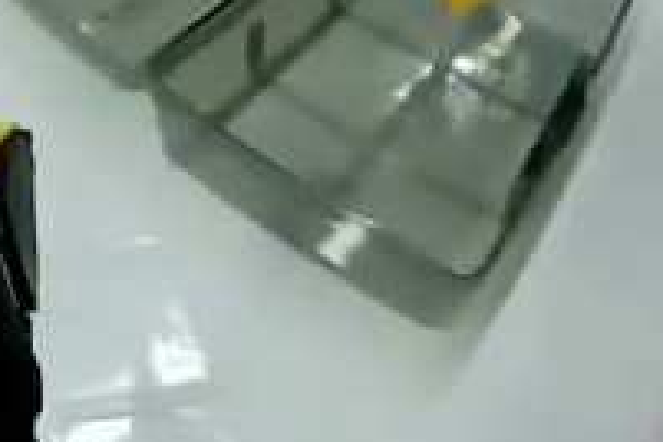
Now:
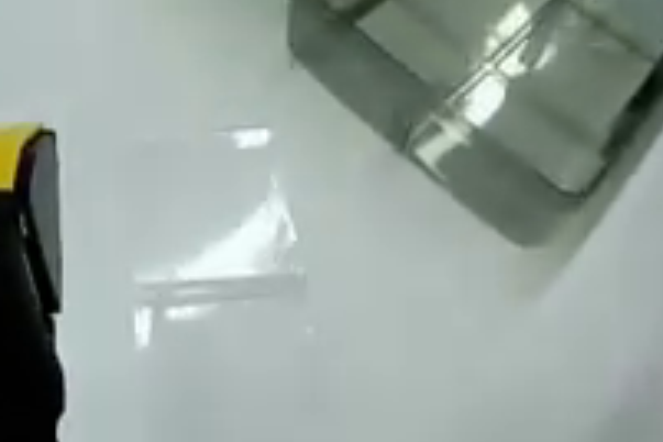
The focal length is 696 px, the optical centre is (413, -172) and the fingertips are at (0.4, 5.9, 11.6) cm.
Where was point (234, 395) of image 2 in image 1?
out of view
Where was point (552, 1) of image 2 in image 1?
[433, 73]
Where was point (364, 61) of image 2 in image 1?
[238, 161]
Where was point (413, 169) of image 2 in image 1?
[306, 262]
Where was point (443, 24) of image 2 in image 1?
[323, 110]
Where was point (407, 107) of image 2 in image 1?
[288, 203]
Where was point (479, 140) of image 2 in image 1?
[371, 226]
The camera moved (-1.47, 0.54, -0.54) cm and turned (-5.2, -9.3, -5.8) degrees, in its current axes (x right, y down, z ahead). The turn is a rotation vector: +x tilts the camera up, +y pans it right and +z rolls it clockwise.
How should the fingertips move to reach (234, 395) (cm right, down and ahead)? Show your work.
Match in image 1: out of view, so can't triangulate
Estimated depth ~ 13.5 cm
Right of the camera ~ -4.8 cm
Down from the camera ~ 15.2 cm
Offset = (right, down, depth) - fingertips = (-4.8, 15.2, 13.5) - (0.4, 5.9, 11.6) = (-5.2, 9.3, 1.9) cm
If I closed now, would that point be between the fingertips? no
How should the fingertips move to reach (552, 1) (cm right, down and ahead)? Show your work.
Match in image 1: (433, 73)
Lens distortion: too large to triangulate
Estimated depth ~ 27.2 cm
Right of the camera ~ 5.6 cm
Down from the camera ~ 7.0 cm
Offset = (right, down, depth) - fingertips = (5.6, 7.0, 27.2) - (0.4, 5.9, 11.6) = (5.2, 1.1, 15.6) cm
If I closed now, would that point be between the fingertips? no
